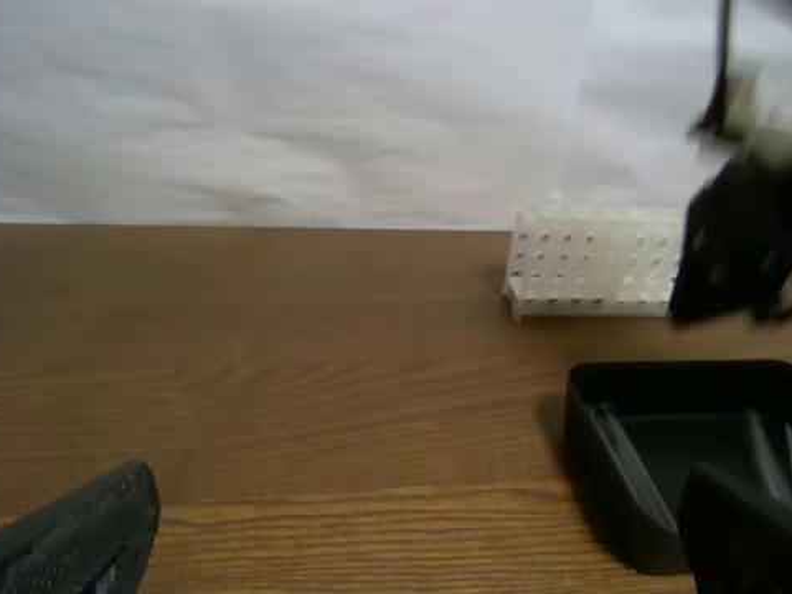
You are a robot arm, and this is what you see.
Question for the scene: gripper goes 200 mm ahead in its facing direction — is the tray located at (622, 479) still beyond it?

No.

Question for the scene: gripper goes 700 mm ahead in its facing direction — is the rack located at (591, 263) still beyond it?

No.

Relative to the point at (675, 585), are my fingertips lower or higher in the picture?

Higher.

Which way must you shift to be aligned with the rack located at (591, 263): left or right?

right

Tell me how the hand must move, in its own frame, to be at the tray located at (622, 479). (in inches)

4.2 to the right, then 5.3 down, then 5.6 forward

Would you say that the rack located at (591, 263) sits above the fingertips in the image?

Yes.

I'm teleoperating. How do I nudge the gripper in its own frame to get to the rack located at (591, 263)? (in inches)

5.8 to the right, then 4.4 down, then 15.0 forward

